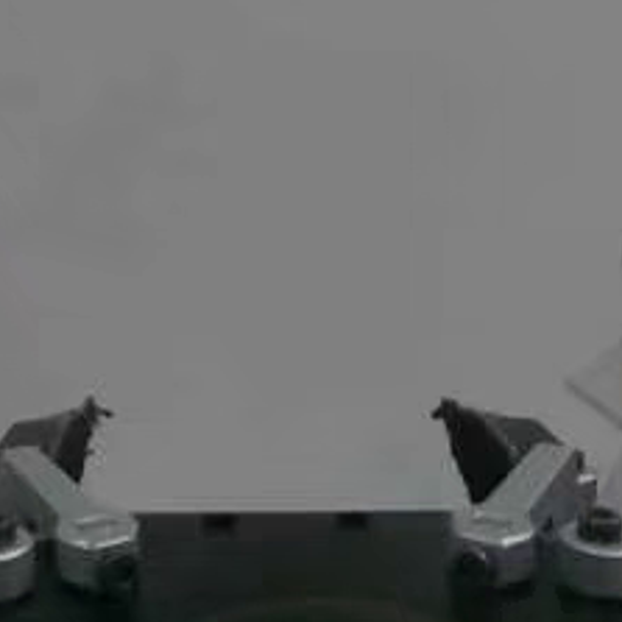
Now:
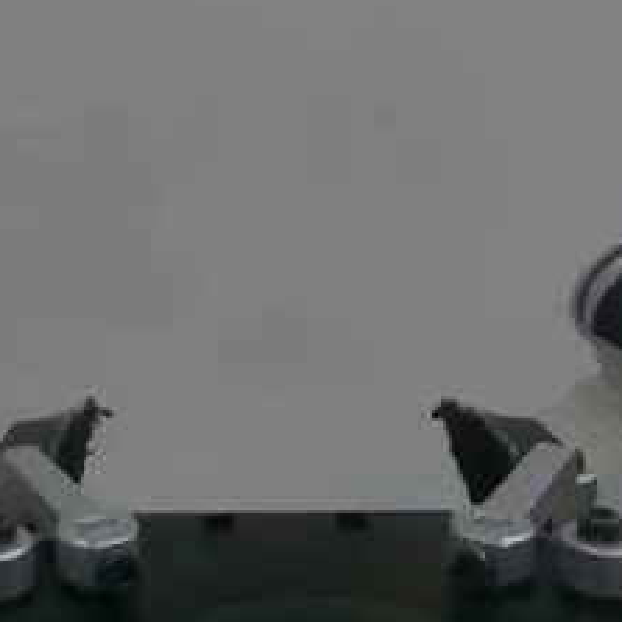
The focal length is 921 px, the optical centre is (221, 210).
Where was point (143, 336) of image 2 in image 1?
[190, 289]
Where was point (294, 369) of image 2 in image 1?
[338, 325]
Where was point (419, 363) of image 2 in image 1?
[463, 323]
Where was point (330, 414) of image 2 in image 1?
[373, 370]
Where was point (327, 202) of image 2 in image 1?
[375, 160]
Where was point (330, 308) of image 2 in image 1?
[375, 266]
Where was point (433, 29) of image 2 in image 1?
out of view
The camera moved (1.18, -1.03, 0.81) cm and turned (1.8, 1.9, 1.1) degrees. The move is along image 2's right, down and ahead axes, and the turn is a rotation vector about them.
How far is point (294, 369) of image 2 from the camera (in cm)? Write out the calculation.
Match in image 1: (338, 325)
Lens distortion: small
Without the rotation = (338, 325) rotated by (-1.8, -1.9, -1.1) degrees = (310, 352)
Disparity in y = 352 - 369 = -17 px
Pixels from centre = 352 - 210 = 142 px
Depth = (focal length * move down - pixels from centre * move ahead) / disparity = (921 * (-1.03) - 142 * 0.81) / (-17) = (-948.63 - 115.02) / (-17) = -1063.65 / (-17) = 62.6 cm
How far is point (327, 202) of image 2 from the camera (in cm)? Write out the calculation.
Match in image 1: (375, 160)
Lens distortion: small
Without the rotation = (375, 160) rotated by (-1.8, -1.9, -1.1) degrees = (343, 187)
Disparity in x = 343 - 327 = 16 px
Pixels from centre = 343 - 221 = 122 px
Depth = (focal length * move right - pixels from centre * move ahead) / disparity = (921 * 1.18 - 122 * 0.81) / 16 = (1086.78 - 98.82) / 16 = 987.96 / 16 = 61.7 cm
